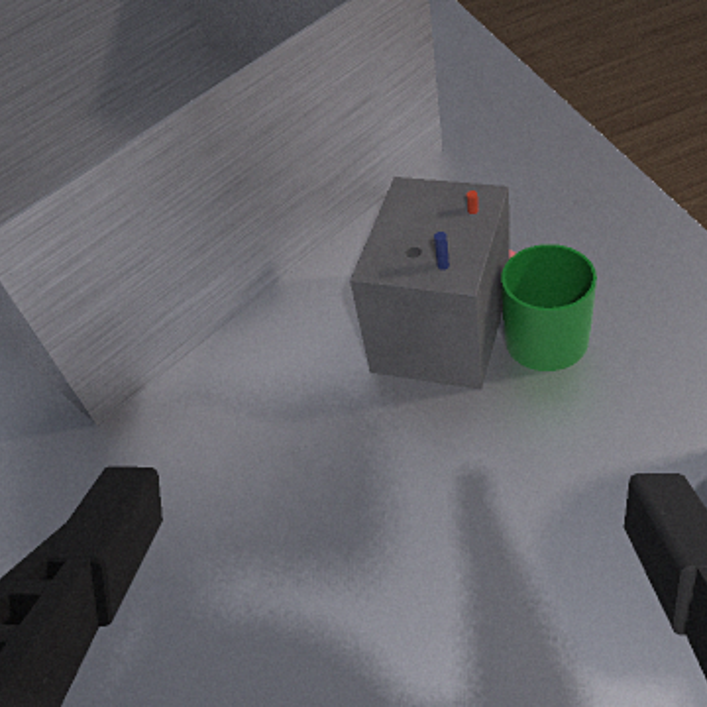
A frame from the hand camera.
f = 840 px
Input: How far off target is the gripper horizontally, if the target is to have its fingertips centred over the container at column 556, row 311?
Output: 24.9 cm
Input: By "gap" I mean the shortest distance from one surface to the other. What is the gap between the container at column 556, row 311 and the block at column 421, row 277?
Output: 0.4 cm
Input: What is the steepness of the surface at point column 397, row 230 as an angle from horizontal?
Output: 0°
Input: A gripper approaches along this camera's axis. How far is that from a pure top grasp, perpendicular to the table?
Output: 41°
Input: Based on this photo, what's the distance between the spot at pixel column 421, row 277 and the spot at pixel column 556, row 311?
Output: 7.2 cm
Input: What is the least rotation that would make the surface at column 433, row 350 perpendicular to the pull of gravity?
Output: 90°
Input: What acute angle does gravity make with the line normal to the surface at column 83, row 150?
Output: 0°
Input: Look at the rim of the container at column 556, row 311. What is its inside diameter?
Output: 4.6 cm
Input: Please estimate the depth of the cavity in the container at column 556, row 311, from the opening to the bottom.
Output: 4.9 cm
